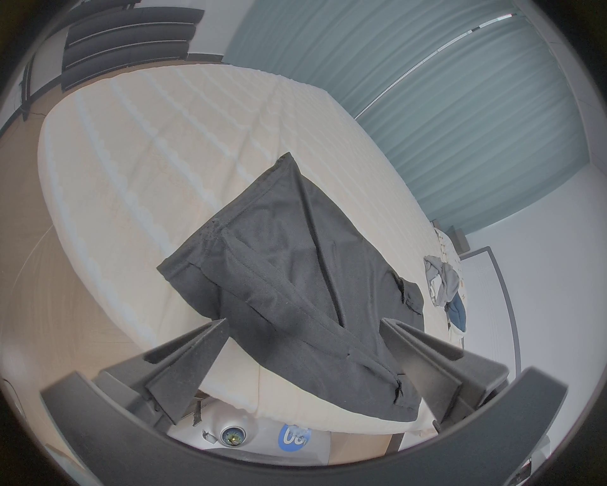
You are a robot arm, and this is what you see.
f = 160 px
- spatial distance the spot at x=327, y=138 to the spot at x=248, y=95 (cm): 27.4
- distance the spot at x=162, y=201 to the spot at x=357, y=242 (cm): 32.9
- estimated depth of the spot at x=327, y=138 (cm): 47.8
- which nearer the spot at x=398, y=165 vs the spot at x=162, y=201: spot at x=162, y=201
